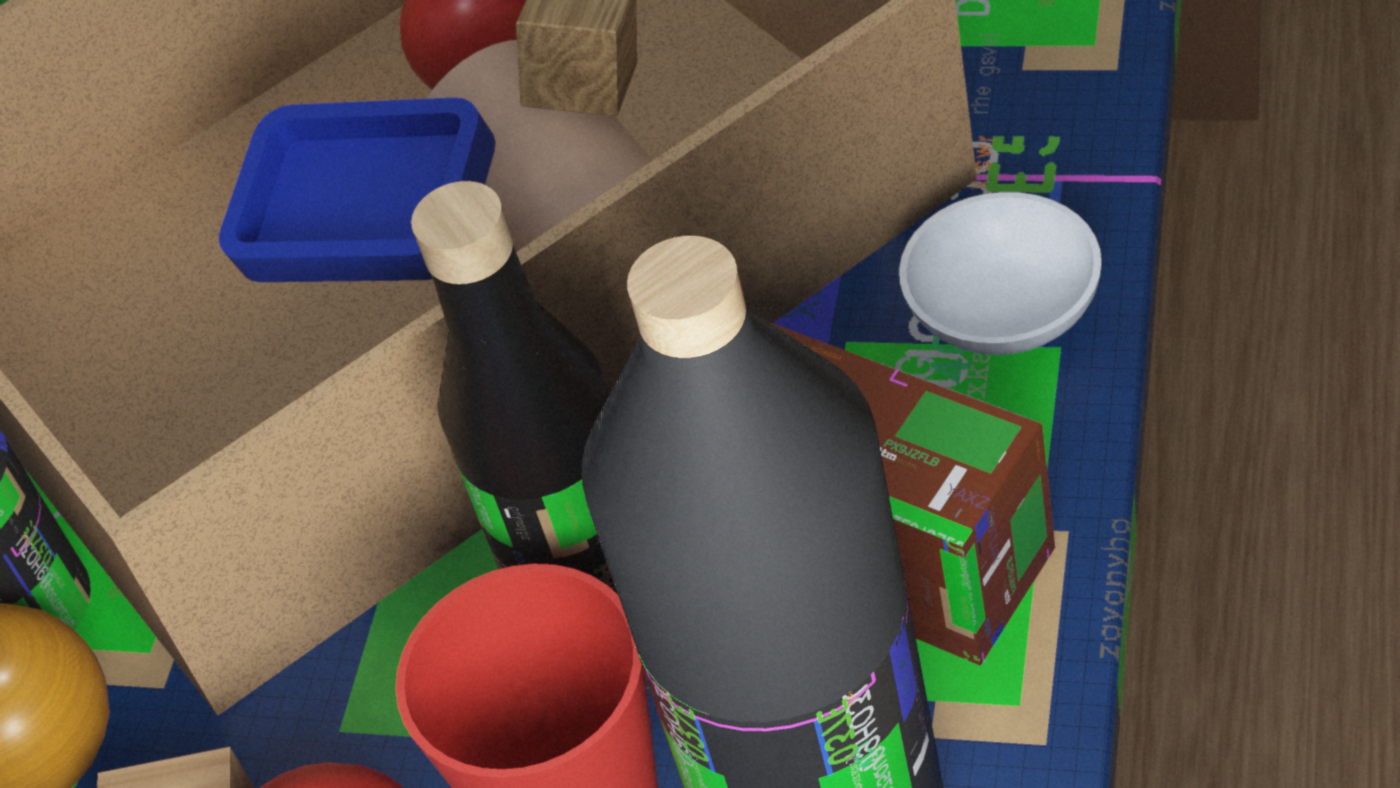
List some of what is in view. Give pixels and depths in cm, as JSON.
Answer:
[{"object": "block", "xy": [576, 54], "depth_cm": 103.4}, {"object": "bottle", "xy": [755, 544], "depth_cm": 70.8}]

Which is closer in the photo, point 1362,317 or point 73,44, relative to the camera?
point 73,44

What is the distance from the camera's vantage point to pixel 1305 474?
76.17 inches

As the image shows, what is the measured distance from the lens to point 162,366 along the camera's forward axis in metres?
1.119

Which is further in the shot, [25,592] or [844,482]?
[25,592]

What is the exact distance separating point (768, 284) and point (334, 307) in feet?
0.663

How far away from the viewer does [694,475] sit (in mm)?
700

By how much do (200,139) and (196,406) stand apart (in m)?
0.169

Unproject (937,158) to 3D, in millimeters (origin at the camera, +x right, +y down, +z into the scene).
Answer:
(102, -101, 1084)

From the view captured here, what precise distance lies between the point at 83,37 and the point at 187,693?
1.046 feet

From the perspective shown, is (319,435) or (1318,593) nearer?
(319,435)

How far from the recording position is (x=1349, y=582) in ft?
6.126

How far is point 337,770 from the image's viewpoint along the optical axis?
2.919ft

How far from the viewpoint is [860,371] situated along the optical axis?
94.9cm

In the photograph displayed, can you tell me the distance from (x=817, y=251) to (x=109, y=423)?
31.9cm

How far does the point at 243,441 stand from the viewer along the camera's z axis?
3.037 ft

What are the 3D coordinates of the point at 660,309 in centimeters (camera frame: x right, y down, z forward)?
(-1.1, -2.3, 67.3)

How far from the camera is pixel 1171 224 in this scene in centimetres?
211.7
